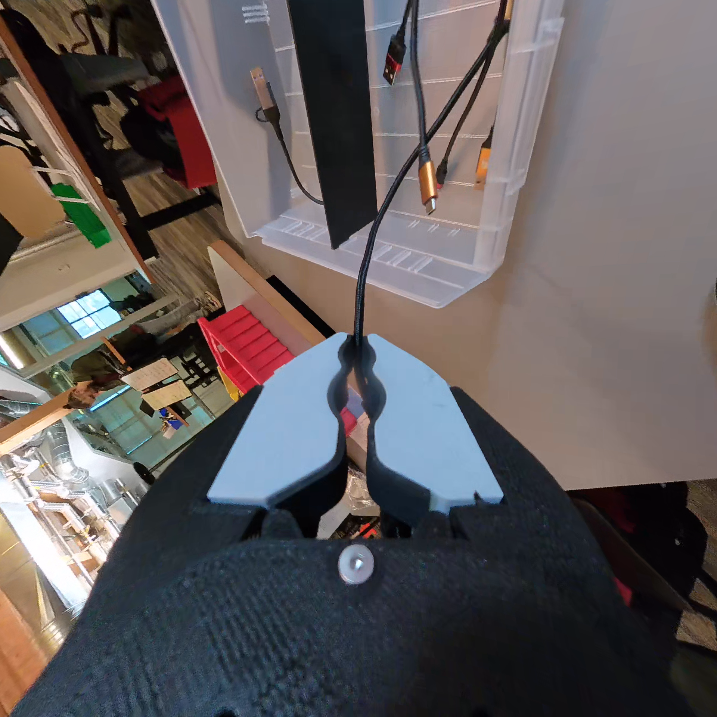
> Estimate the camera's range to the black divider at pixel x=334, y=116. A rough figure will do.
About 25 cm from the camera.
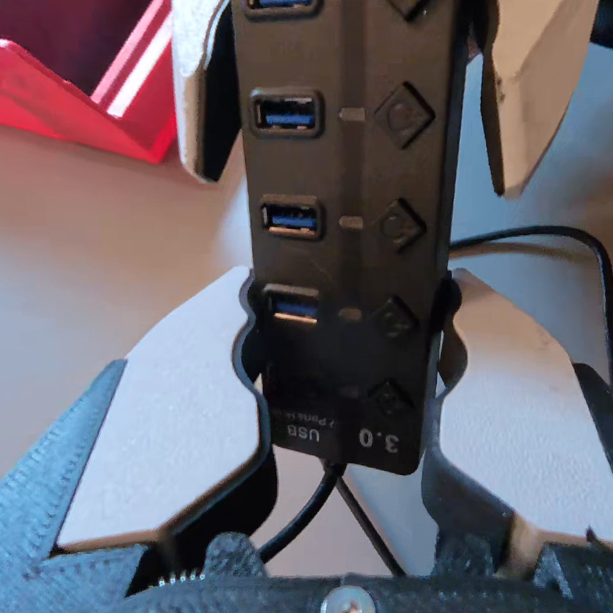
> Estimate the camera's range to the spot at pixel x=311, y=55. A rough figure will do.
About 9 cm from the camera.
